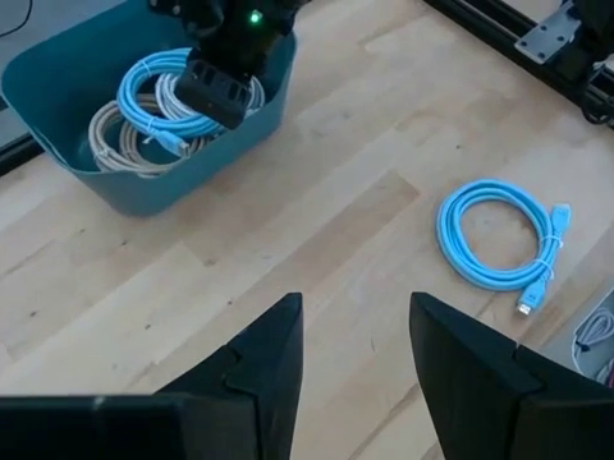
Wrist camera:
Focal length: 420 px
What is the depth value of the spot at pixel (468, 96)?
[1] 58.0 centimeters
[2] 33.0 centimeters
1

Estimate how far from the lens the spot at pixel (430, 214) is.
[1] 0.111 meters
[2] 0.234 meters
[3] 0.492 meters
3

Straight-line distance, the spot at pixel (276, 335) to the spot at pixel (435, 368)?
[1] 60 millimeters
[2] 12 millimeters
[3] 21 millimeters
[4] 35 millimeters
4

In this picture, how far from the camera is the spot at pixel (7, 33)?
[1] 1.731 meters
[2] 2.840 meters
1

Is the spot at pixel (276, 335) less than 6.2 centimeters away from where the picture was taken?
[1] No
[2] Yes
1

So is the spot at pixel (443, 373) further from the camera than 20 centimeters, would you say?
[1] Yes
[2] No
2

